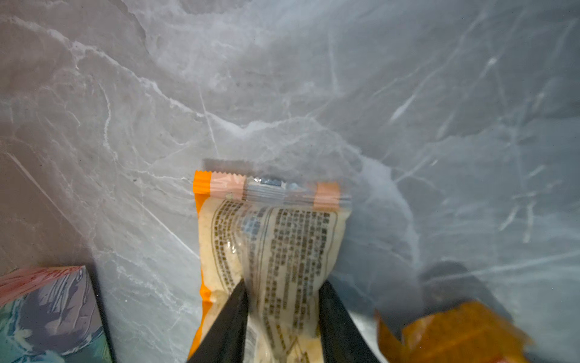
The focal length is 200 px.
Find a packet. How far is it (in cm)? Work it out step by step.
Pixel: (272, 224)
Edges: (200, 264), (327, 276)
Apparent size = sqrt((327 - 200)^2 + (276 - 264)^2) = 128 px
True size ≈ 5.9 cm
Depth = focal length * true size / apparent size = 200 * 5.9 / 128 = 9.2 cm
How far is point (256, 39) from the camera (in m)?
0.096
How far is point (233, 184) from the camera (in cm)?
10.3
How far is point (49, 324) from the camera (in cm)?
13.6
